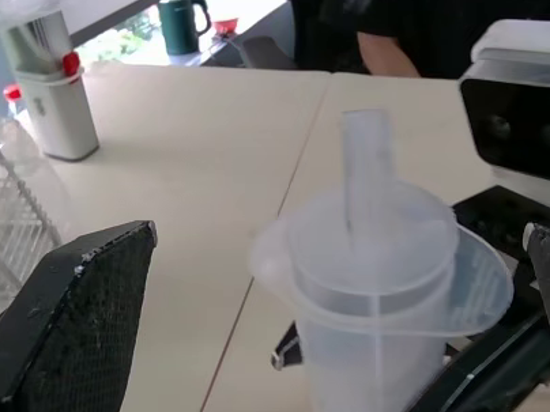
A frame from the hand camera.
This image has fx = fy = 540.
* **the spot at (264, 201) distance from lens (millimetres):** 518
* **the spot at (350, 193) camera range (millimetres):** 134
* **range to the spot at (40, 327) (millimetres):** 64
